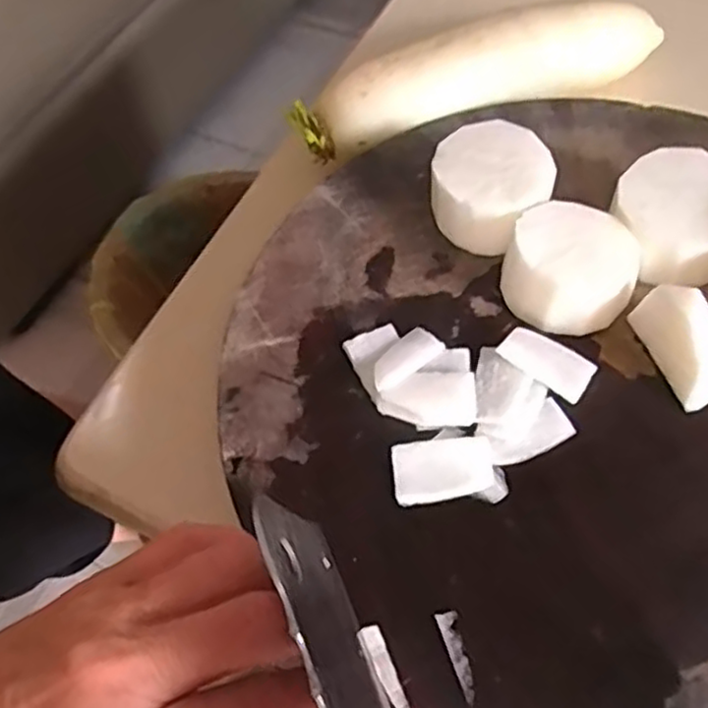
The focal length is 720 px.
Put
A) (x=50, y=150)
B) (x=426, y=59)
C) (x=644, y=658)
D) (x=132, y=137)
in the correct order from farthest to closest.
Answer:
(x=132, y=137) > (x=50, y=150) > (x=426, y=59) > (x=644, y=658)

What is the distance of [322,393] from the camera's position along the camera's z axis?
0.295 metres

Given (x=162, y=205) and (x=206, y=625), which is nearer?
(x=206, y=625)

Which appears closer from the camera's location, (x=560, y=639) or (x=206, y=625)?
(x=206, y=625)

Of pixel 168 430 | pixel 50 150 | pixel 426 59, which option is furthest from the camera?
pixel 50 150

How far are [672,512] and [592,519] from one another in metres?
0.028

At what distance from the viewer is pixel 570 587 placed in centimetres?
24.7

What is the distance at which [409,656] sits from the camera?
239 mm

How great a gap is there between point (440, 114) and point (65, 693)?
315 millimetres

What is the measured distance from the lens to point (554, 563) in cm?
25.2

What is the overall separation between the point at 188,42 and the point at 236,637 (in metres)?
0.976

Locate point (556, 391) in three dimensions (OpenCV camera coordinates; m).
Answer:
(0.080, 0.015, 0.283)

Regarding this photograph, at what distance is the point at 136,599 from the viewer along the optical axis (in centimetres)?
21.0

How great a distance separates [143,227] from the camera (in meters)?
0.724

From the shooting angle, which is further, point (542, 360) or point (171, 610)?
point (542, 360)

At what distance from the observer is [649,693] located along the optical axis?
0.750 feet

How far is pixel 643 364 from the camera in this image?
0.293m

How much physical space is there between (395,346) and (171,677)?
0.153 meters

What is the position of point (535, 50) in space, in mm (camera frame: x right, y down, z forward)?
(97, -161, 380)

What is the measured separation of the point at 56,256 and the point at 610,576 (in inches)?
34.96

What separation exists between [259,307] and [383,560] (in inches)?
4.96

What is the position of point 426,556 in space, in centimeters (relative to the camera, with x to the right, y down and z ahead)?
(2.6, 7.2, 25.6)

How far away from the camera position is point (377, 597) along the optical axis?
24.9 cm
